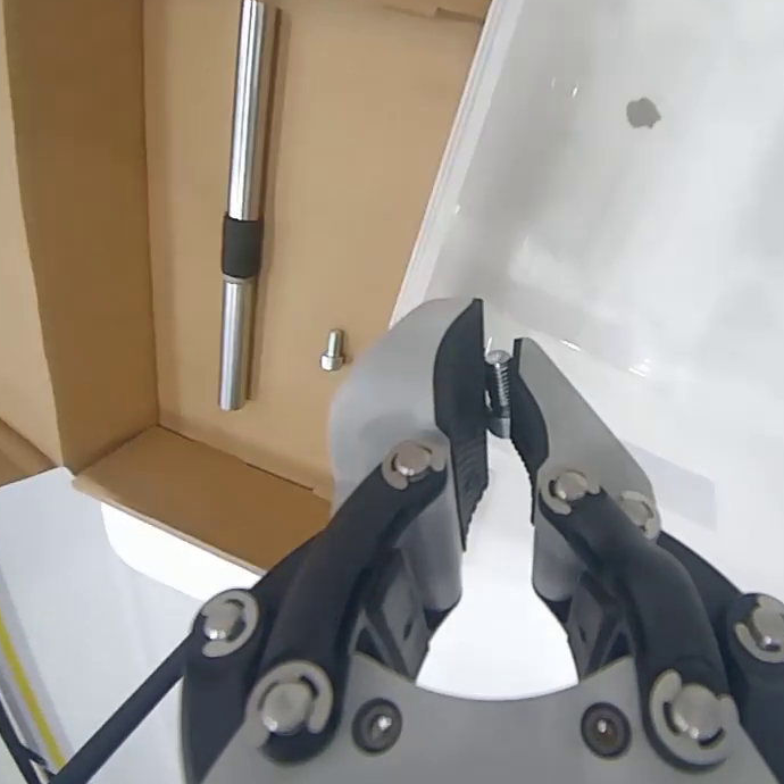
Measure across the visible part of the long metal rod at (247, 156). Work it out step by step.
Real span ≈ 21.8 cm
Edges: (230, 411), (259, 0)
Span in the image = sqrt((259 - 230)^2 + (411 - 0)^2) = 412 px
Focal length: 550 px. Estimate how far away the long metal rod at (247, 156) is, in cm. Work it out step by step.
Distance from the camera = focal length * real span / span in the image = 550 * 21.8 / 412 = 29.1 cm
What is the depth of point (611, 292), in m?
0.25
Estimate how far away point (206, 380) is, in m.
0.34
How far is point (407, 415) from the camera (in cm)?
10.7
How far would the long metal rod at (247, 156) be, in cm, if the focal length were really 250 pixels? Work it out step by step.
Distance from the camera = focal length * real span / span in the image = 250 * 21.8 / 412 = 13.2 cm
